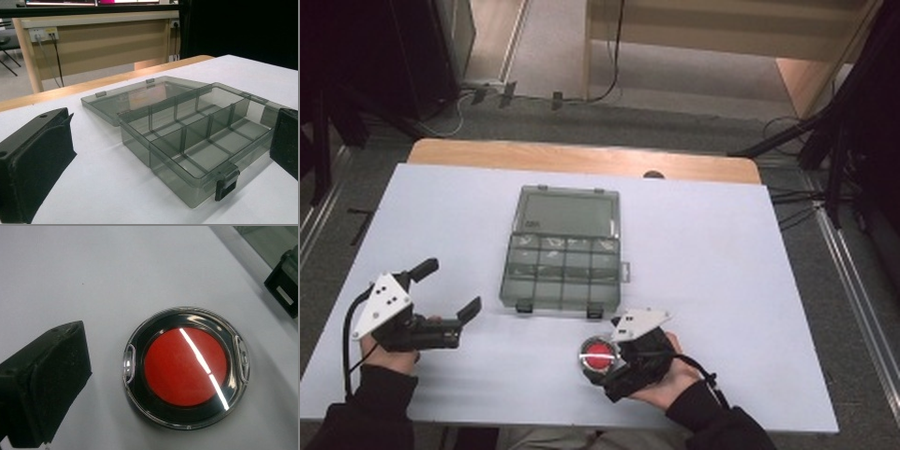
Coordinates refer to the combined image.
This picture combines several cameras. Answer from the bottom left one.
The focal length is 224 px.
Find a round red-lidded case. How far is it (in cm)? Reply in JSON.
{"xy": [186, 367], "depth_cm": 11.0}
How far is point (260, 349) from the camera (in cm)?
11.9
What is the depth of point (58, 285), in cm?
14.4
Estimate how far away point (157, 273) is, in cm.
14.4
